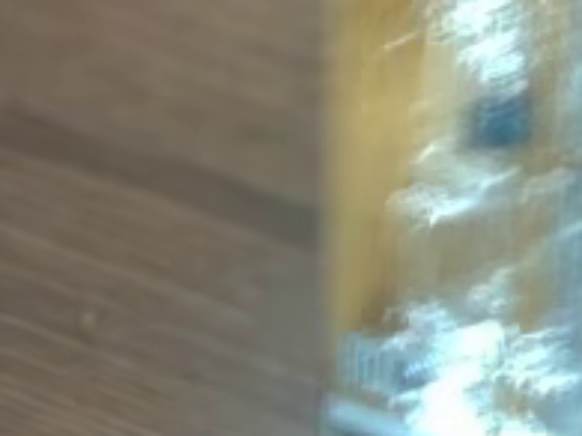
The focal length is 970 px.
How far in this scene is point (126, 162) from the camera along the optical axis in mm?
236

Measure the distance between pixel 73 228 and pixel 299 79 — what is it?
0.071 metres

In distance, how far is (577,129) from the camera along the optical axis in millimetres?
156

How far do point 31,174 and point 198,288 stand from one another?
0.047 meters

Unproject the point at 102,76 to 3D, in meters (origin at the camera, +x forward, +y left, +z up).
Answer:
(0.232, 0.039, 0.031)

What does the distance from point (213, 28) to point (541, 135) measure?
0.085 meters

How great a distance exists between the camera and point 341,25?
19.6cm

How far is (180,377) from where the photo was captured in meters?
0.247

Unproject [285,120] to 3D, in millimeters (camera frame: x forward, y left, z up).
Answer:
(215, 0, 21)

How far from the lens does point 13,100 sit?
0.244 meters

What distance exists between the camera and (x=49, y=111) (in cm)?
24.1

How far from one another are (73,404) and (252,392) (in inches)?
2.01

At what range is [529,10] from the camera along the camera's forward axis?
0.509 feet

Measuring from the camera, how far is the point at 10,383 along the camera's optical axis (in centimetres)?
27.1

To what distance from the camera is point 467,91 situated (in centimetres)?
16.3

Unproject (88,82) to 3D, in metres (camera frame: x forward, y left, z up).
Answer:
(0.234, 0.043, 0.030)
